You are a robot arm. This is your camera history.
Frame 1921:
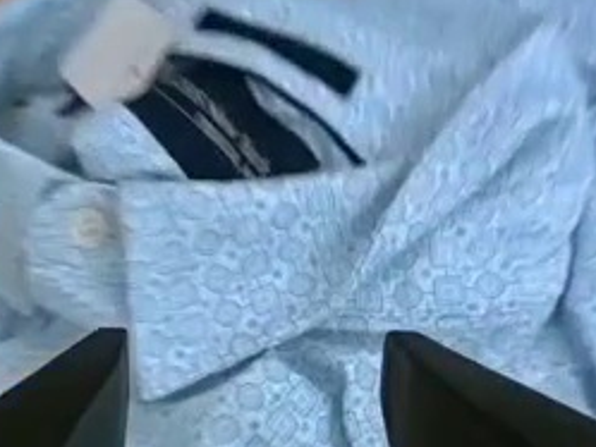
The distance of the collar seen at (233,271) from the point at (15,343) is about 7.9 centimetres.
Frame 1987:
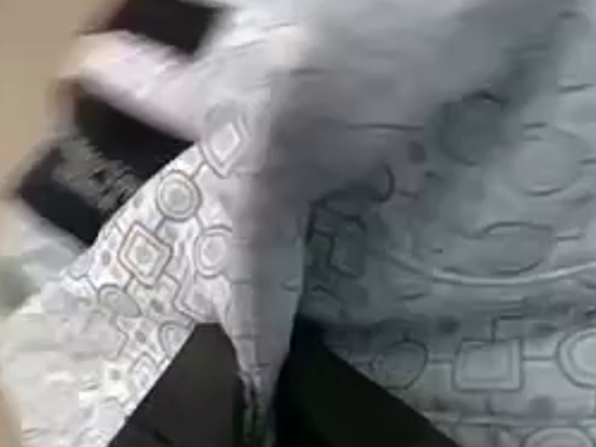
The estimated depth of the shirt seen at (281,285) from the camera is 9.4 centimetres.
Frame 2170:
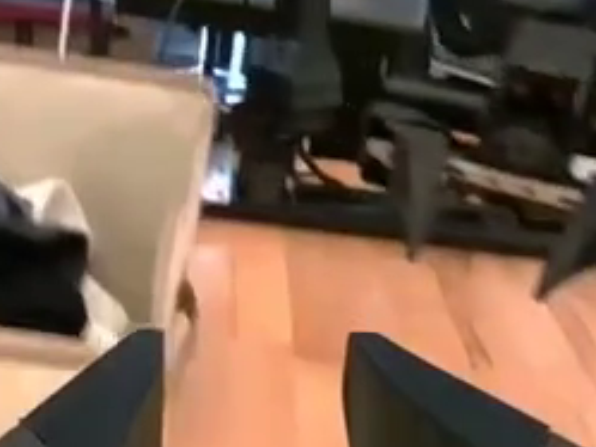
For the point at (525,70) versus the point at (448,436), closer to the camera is the point at (448,436).
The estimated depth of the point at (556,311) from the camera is 72.4 centimetres.
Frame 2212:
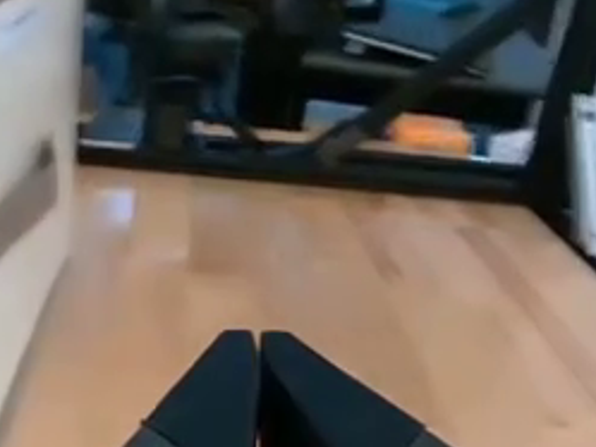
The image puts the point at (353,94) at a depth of 95.6 centimetres.
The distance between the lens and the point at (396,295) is 55.7 centimetres.
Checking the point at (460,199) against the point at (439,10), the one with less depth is the point at (460,199).
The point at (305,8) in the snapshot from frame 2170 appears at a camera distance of 67.4 centimetres.
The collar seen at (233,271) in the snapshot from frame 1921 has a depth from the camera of 20.3 centimetres.
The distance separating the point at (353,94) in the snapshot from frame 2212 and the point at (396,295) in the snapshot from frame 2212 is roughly 44.9 centimetres.
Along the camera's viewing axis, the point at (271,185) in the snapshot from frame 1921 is 20.4 centimetres out.
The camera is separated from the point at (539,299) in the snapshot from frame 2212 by 59.2 centimetres.
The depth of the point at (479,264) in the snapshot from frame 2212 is 63.3 centimetres.
